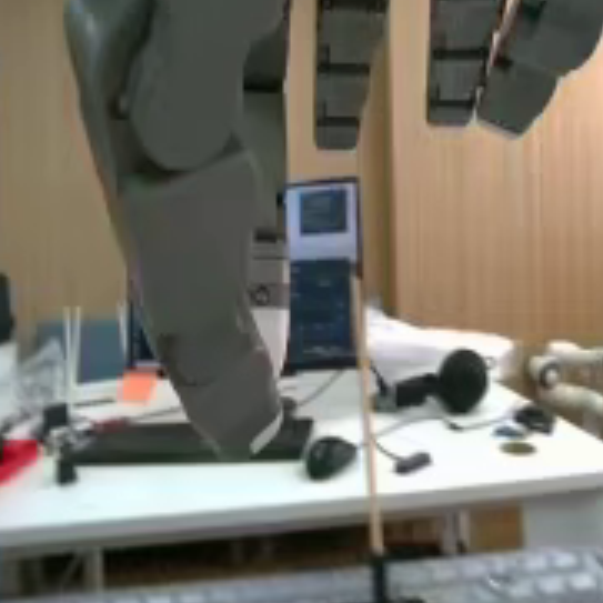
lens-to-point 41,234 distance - 9 ft
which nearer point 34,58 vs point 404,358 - point 404,358
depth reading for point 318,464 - 2 ft
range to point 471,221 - 8 ft
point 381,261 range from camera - 9 ft
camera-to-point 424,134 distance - 8 ft
